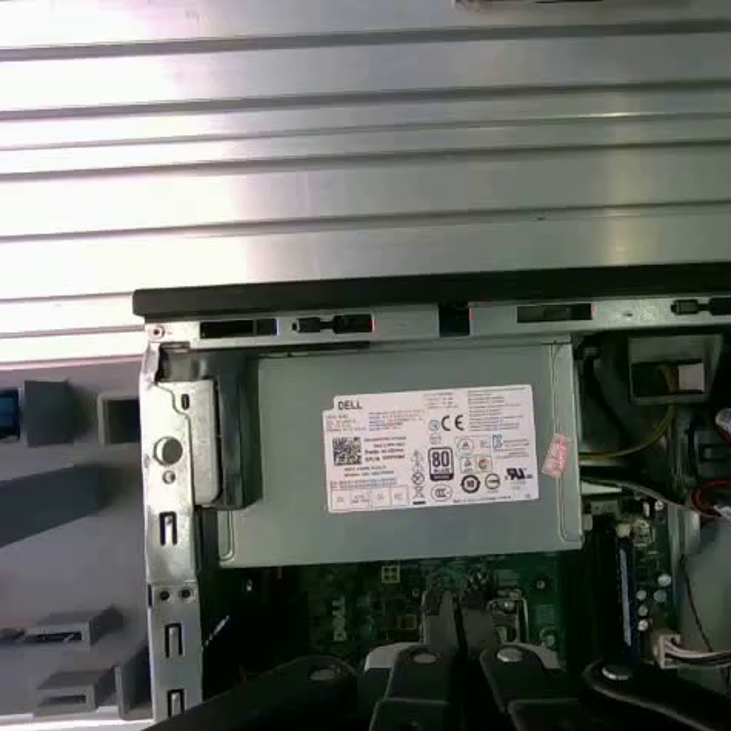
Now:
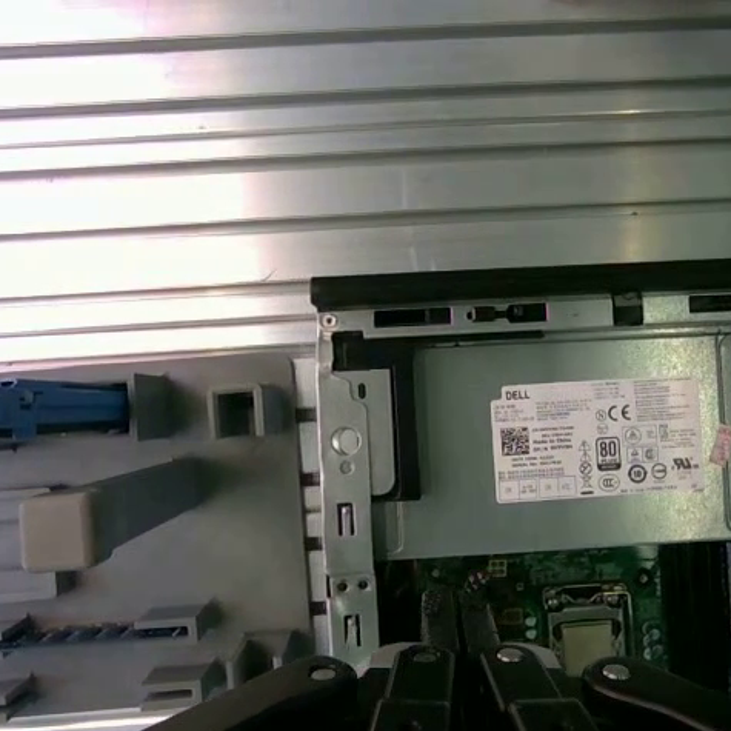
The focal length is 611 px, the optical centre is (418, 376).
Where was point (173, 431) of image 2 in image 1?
[71, 437]
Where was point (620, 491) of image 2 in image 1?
[453, 501]
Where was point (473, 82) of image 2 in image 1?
[376, 88]
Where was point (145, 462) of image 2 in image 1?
[46, 468]
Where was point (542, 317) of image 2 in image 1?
[368, 328]
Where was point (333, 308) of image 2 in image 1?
[159, 319]
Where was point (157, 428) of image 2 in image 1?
[51, 434]
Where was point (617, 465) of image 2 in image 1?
[450, 475]
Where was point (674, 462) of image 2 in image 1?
[508, 472]
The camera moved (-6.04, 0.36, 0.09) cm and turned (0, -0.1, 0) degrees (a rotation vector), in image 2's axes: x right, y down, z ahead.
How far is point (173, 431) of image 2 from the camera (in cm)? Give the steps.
In image 1: (71, 437)
Lens distortion: small
Corrected for the turn = (71, 437) rotated by (0, 0.1, 0) degrees = (72, 437)
Shift in x = 72 - 173 = -101 px
Pixels from centre = 72 - 418 = -346 px
Depth = (focal length * move right - pixels from centre * move ahead) / shift = (611 * (-6.04) - (-346) * 0.09) / (-101) = (-3690.44 - (-31.14)) / (-101) = -3659.3 / (-101) = 36.2 cm
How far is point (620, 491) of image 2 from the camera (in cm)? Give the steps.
In image 1: (453, 501)
Lens distortion: small
Corrected for the turn = (453, 501) rotated by (0, 0.1, 0) degrees = (454, 501)
Shift in x = 454 - 620 = -166 px
Pixels from centre = 454 - 418 = 36 px
Depth = (focal length * move right - pixels from centre * move ahead) / shift = (611 * (-6.04) - 36 * 0.09) / (-166) = (-3690.44 - 3.24) / (-166) = -3693.68 / (-166) = 22.3 cm
